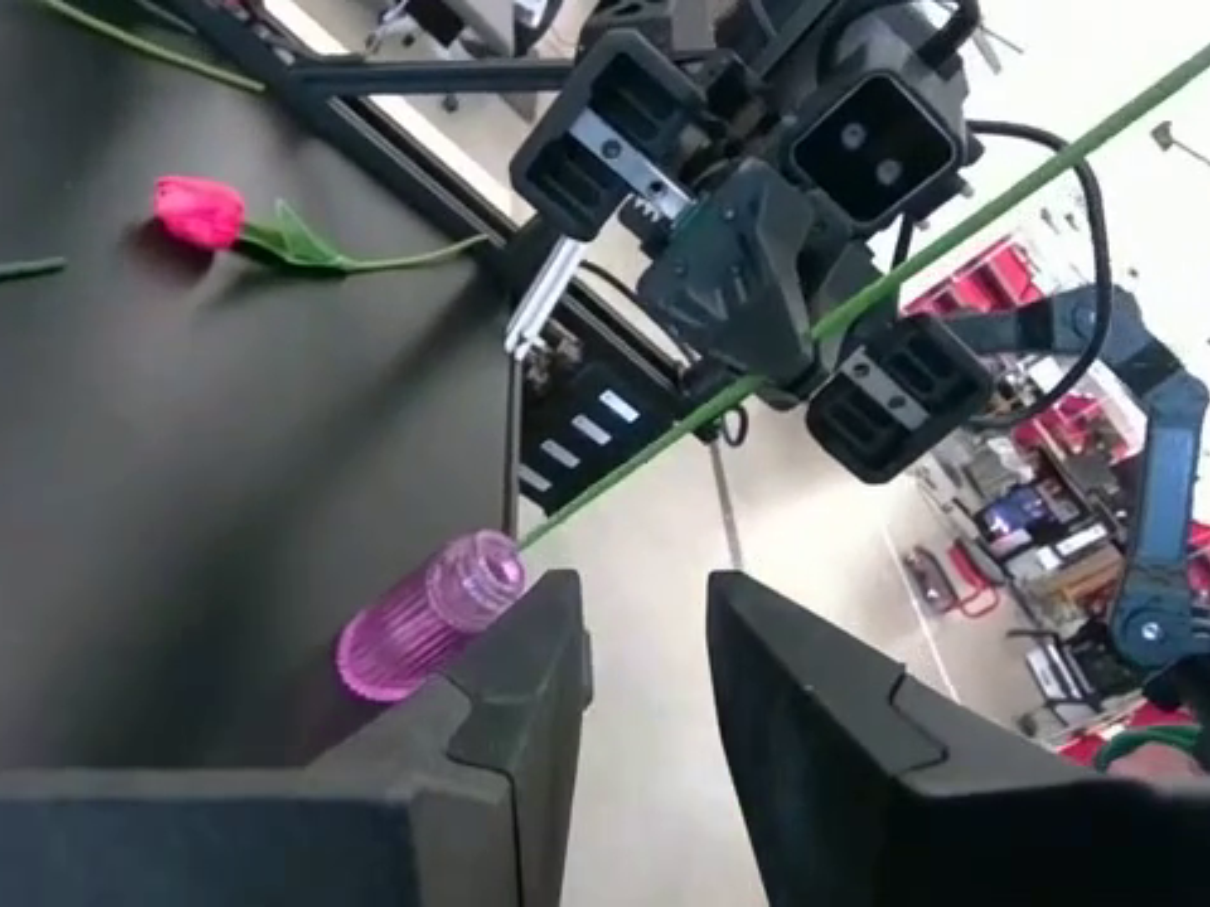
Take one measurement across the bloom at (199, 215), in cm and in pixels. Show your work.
Real size ~ 3.4 cm
Opposite edges: (199, 180), (199, 245)
Size in the image = 245 - 180 = 65 px
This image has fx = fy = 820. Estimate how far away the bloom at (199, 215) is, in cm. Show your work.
Distance = focal length * real size / size in the image = 820 * 3.4 / 65 = 42.9 cm
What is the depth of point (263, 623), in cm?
34.3
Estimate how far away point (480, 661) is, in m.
0.08
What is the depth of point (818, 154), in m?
0.28
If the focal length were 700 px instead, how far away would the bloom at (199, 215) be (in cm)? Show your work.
Distance = focal length * real size / size in the image = 700 * 3.4 / 65 = 36.6 cm
